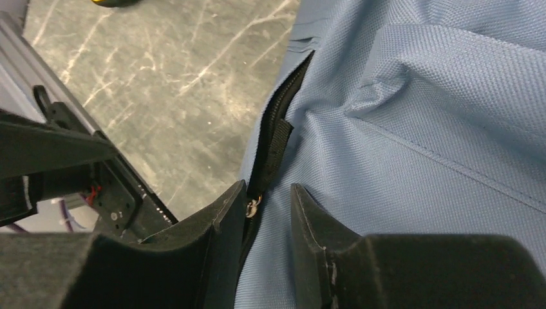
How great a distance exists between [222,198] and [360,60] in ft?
0.294

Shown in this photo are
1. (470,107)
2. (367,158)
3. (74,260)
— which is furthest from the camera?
(367,158)

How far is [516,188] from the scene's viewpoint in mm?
111

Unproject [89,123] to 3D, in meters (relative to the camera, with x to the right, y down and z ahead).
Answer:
(-0.248, -0.039, 0.364)

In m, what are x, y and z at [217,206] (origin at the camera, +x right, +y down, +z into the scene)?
(-0.023, 0.020, 0.105)

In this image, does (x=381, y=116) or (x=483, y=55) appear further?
(x=381, y=116)

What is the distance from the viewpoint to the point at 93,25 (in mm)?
336

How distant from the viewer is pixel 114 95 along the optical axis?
0.335m

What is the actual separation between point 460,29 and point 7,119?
216 millimetres

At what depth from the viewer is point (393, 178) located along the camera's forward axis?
0.134 metres

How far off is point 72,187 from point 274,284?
0.304 metres

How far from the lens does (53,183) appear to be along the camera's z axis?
30.7cm

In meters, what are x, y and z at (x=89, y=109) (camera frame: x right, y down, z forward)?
(-0.246, -0.058, 0.361)

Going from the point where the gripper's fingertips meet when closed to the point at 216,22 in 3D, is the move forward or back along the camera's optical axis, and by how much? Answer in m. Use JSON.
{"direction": "forward", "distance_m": 0.106}

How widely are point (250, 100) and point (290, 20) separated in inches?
2.90

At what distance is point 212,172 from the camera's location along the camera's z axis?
0.280 metres

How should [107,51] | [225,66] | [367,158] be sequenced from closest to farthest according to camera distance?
[367,158] < [225,66] < [107,51]

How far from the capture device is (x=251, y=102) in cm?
24.9

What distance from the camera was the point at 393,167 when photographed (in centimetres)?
13.4

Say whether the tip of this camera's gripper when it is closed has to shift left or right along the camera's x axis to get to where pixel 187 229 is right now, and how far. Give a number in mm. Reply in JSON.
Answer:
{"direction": "left", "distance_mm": 21}

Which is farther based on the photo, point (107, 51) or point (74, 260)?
point (107, 51)

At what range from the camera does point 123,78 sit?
1.062 ft

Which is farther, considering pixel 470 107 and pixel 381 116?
pixel 381 116

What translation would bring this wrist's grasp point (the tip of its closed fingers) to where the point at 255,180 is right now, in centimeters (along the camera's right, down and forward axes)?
(-0.7, -0.4, 0.5)

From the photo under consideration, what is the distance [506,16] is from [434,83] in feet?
0.107

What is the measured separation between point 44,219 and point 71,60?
0.257 m

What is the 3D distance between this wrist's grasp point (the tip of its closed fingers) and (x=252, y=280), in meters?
0.053
